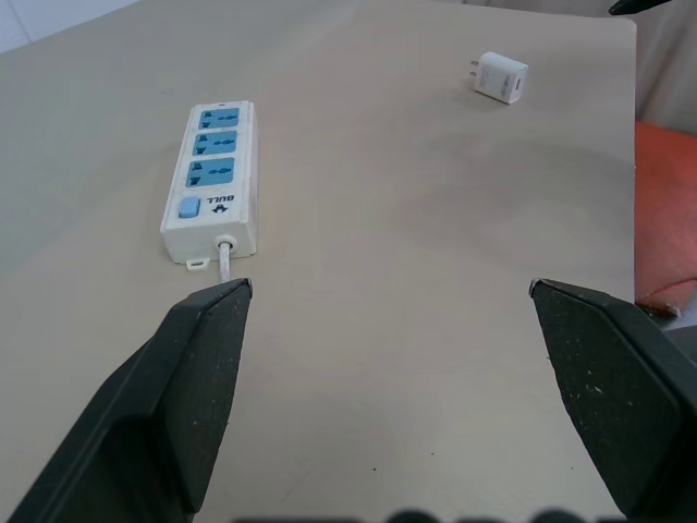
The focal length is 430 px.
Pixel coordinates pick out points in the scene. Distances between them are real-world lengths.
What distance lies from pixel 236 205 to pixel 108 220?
0.422 ft

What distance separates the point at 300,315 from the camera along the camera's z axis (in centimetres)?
26.6

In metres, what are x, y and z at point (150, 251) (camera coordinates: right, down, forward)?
(-0.144, -0.009, 0.311)

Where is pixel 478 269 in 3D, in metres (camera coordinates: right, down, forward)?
(0.087, 0.004, 0.287)

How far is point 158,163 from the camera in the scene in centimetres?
38.9

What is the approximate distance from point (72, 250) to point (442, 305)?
0.882ft

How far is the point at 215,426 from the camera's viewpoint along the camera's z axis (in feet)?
0.256

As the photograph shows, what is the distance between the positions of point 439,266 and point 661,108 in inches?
42.15

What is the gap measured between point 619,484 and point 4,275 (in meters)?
0.370

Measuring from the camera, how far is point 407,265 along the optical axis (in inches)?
11.49

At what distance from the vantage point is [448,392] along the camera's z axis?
227 millimetres

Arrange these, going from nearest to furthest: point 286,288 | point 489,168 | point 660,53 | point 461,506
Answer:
1. point 461,506
2. point 286,288
3. point 489,168
4. point 660,53

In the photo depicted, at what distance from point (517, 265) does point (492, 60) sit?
261mm

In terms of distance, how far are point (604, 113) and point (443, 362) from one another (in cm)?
34.9

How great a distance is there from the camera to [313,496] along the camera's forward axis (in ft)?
0.638

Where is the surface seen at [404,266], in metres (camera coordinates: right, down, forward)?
(0.038, 0.002, 0.291)

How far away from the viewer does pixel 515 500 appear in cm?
19.1

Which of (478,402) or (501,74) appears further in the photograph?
(501,74)

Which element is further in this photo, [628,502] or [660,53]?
[660,53]

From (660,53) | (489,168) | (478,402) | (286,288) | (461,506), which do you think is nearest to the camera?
(461,506)

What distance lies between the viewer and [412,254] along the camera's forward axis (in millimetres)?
298

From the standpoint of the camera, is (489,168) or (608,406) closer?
(608,406)

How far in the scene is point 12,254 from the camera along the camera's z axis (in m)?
0.315
